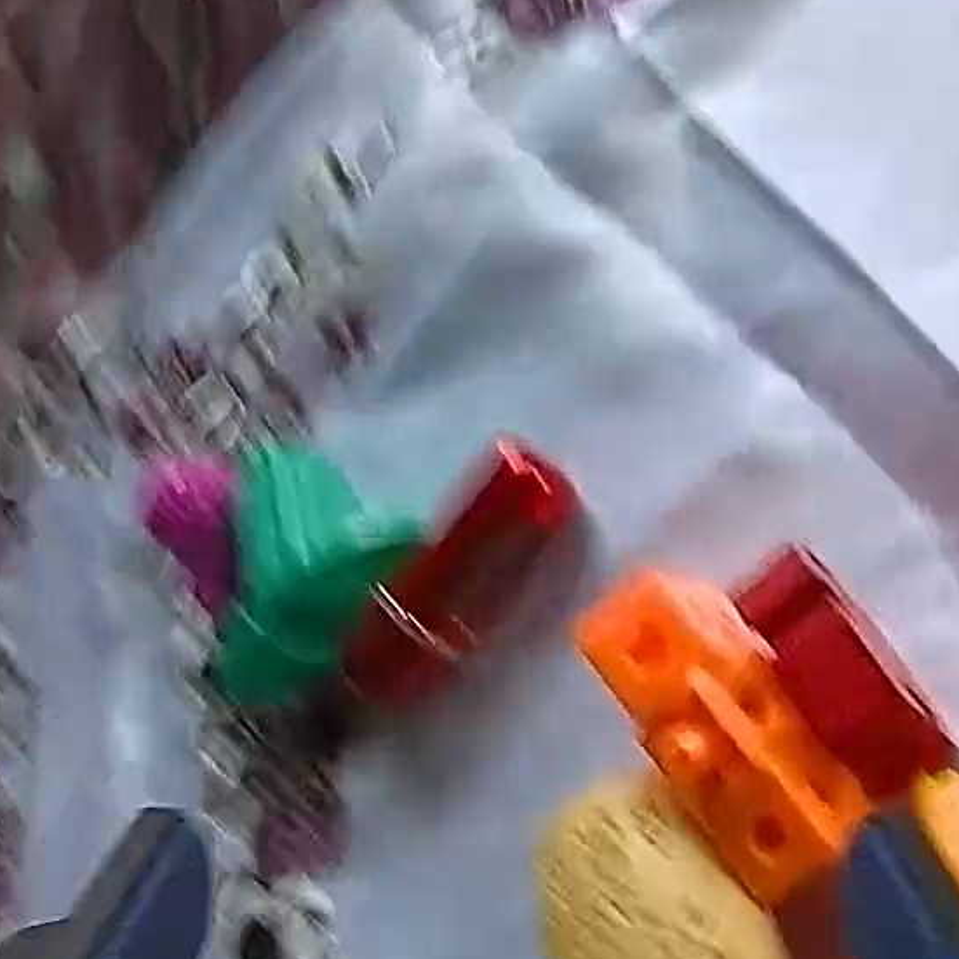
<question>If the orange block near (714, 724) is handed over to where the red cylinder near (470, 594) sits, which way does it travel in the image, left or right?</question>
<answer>Left.</answer>
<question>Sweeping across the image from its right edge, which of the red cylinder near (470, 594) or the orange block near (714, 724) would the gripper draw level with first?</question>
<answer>The orange block.</answer>
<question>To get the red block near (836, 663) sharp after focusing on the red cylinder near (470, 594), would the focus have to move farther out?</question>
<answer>No.</answer>
